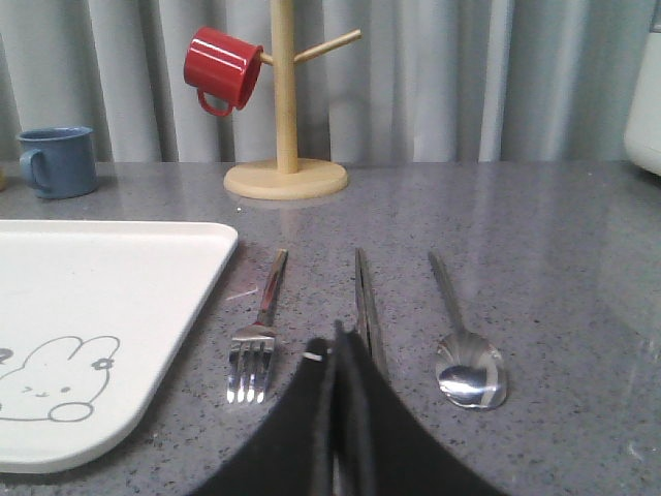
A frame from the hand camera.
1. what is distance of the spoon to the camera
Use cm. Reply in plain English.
The spoon sits about 26.7 cm away.
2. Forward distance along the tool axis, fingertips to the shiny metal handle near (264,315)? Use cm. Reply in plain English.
18.8 cm more.
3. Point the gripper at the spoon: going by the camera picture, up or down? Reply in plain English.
Down in the wrist-cam view.
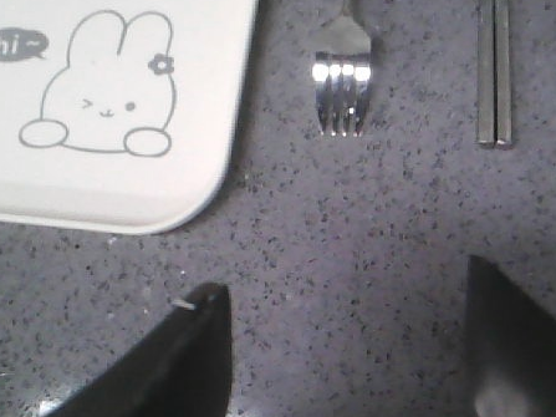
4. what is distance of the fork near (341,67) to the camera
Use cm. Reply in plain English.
The fork near (341,67) sits about 26.5 cm away.
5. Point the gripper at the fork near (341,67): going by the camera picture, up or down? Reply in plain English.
Up in the wrist-cam view.
